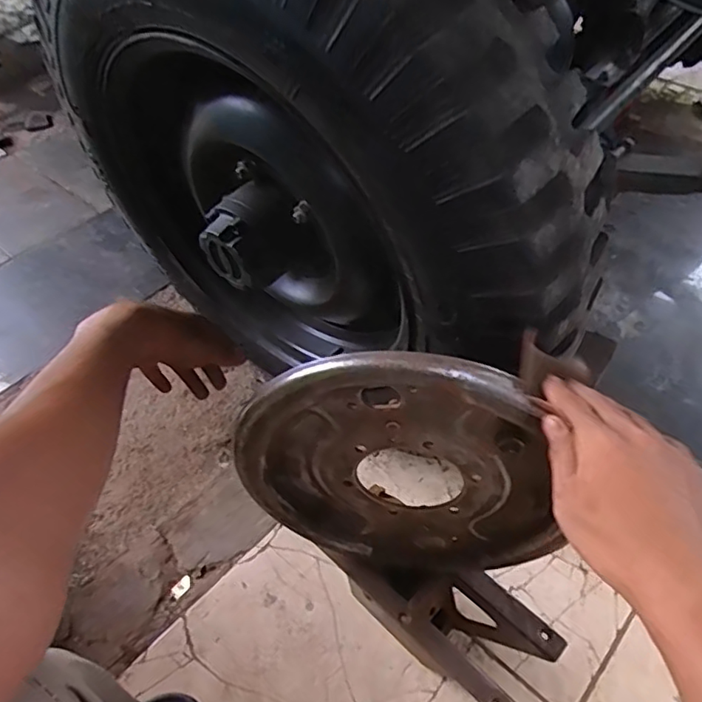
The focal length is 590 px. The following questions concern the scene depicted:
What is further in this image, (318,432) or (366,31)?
(318,432)

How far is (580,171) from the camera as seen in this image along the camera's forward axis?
42.5cm

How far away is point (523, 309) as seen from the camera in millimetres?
453

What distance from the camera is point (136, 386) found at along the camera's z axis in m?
0.91

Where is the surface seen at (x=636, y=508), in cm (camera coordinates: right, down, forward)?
(14.2, 7.9, 29.2)

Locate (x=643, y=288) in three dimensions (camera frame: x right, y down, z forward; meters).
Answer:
(0.529, -0.113, 1.059)

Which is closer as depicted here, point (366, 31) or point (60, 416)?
point (60, 416)

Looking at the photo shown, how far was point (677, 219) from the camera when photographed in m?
1.17

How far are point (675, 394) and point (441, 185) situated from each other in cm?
68.8

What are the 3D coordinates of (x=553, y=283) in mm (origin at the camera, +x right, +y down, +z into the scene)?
(152, -51, 441)

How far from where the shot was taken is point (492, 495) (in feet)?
1.62

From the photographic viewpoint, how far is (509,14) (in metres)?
0.38

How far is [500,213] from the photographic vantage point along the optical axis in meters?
0.41

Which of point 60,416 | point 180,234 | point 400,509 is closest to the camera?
point 60,416

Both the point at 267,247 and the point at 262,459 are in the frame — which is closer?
the point at 262,459

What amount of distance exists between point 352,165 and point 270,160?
192 mm

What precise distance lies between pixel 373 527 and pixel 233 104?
16.95 inches

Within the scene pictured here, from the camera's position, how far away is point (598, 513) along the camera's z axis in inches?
12.11

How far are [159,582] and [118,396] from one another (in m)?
0.45

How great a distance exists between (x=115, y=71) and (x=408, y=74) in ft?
1.19

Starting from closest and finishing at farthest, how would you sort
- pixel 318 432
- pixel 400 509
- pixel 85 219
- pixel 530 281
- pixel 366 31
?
pixel 366 31 → pixel 530 281 → pixel 318 432 → pixel 400 509 → pixel 85 219

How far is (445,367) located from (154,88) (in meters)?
0.43

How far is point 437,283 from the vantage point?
47.8cm
